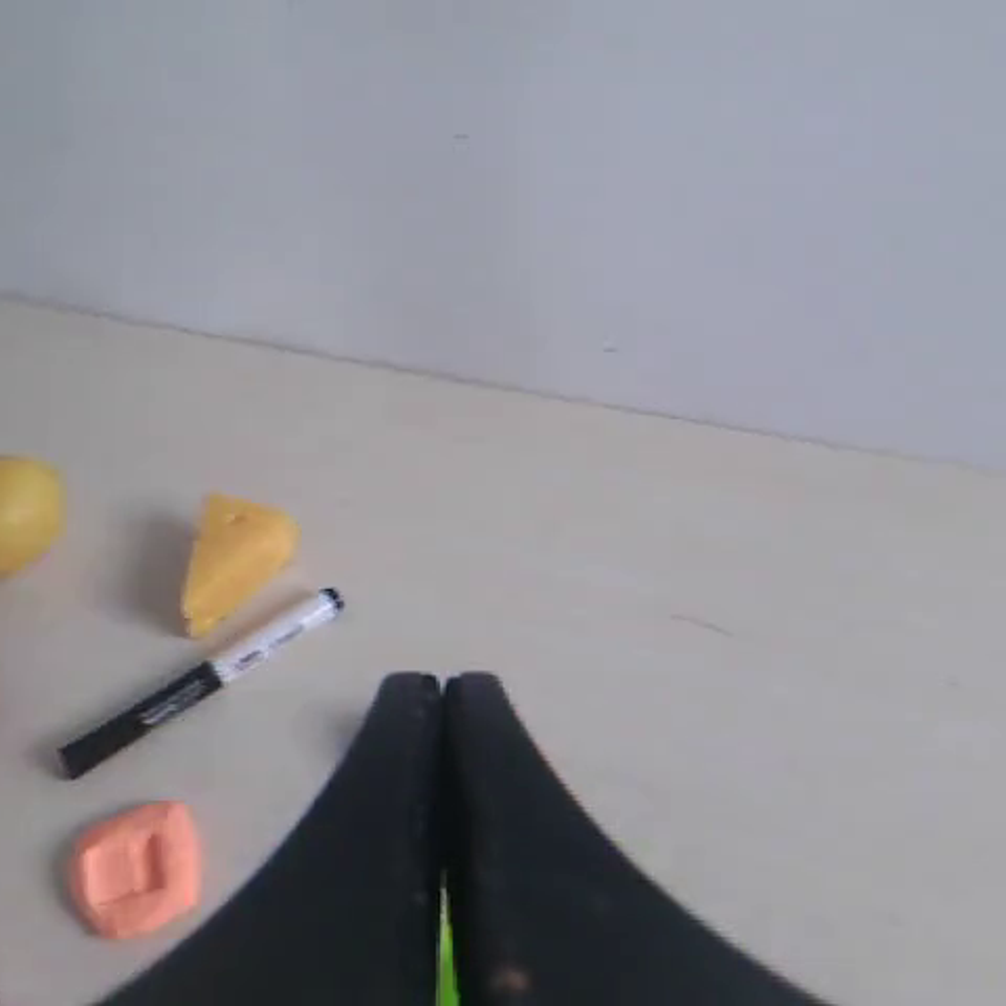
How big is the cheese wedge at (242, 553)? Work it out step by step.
Real size ≈ 5.9 cm
Edges: (227, 615), (256, 503)
Apparent size = √((256 - 227)² + (615 - 503)²) = 116 px
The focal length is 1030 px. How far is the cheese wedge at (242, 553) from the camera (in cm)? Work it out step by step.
Depth = focal length · real size / apparent size = 1030 · 5.9 / 116 = 52.4 cm
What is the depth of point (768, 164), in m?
0.47
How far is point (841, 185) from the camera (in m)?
0.47
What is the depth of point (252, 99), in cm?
53.0
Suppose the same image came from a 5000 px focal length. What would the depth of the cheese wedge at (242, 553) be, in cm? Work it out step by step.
Depth = focal length · real size / apparent size = 5000 · 5.9 / 116 = 254.3 cm
